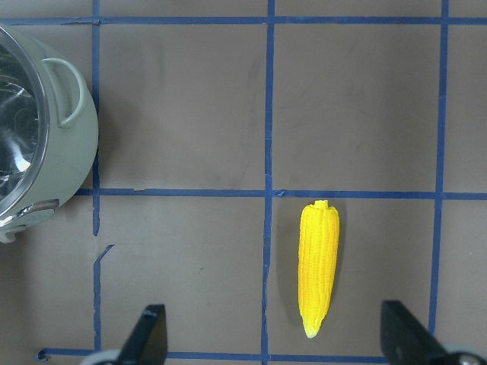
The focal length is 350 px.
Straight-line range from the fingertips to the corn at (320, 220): 30.5 centimeters.
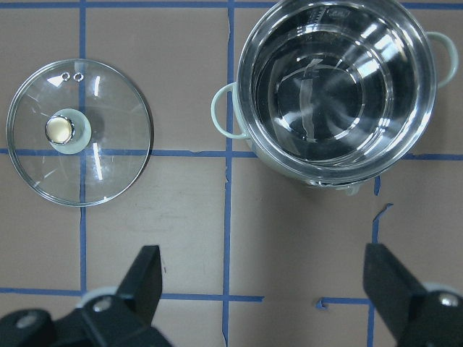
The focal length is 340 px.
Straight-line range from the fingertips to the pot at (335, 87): 39.4 centimeters.
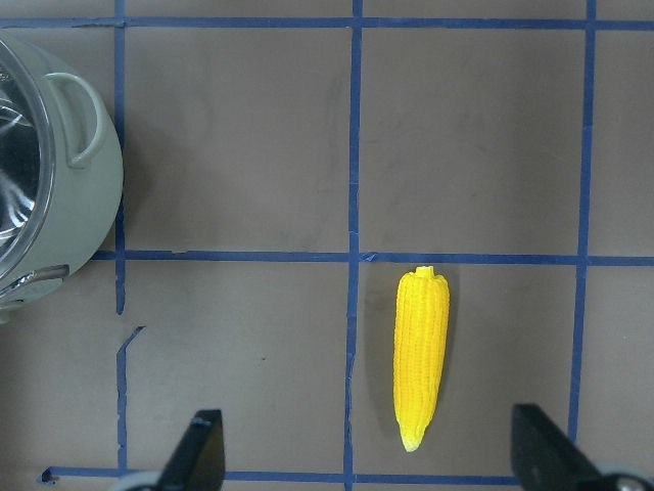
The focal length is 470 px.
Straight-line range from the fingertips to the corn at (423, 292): 30.0 centimeters.
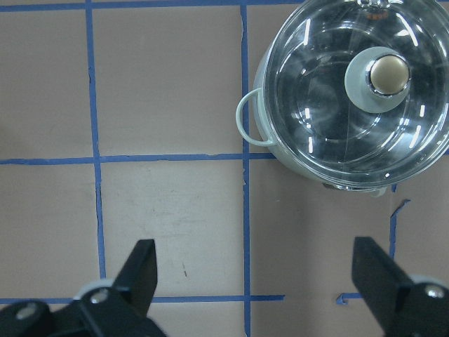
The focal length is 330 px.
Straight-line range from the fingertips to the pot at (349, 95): 25.3 centimeters.
